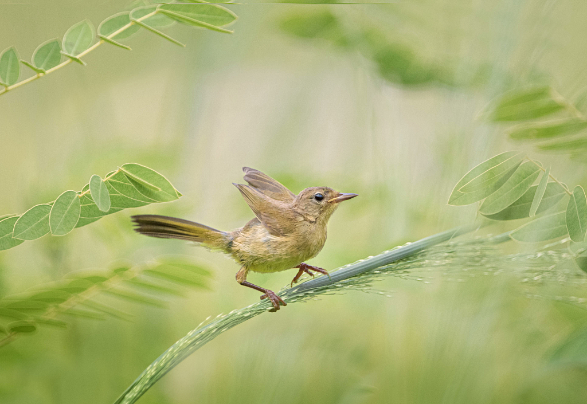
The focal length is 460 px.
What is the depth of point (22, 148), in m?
0.309
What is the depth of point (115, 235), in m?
0.360
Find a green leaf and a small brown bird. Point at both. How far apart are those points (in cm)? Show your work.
Green leaf: pixel (527, 202), depth ≈ 24.2 cm
Small brown bird: pixel (266, 232), depth ≈ 25.5 cm
Gap in the image plane ≈ 13.8 cm
Depth gap = 25.5 − 24.2 = 1.3 cm
Straight-line distance = √(gap in the image plane² + depth gap²) = √(13.8² + 1.3²) = 13.9 cm
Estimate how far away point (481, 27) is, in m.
0.298
